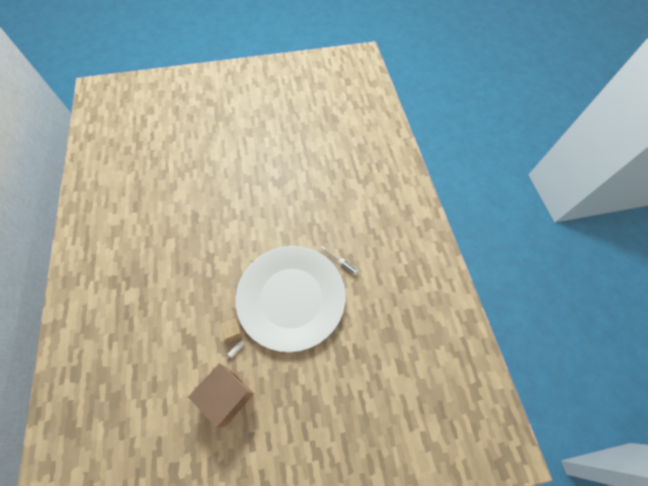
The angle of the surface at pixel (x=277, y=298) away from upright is 90 deg.
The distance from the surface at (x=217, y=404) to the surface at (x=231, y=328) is 150 millimetres.
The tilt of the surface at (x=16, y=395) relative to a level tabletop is 90 deg.
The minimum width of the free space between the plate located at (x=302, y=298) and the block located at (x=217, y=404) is 74 millimetres.
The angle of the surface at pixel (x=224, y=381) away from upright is 90 deg.
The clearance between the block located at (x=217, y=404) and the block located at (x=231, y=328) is 51 millimetres.
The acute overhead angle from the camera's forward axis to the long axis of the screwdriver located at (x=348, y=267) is 52 deg.
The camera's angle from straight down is 26 deg.
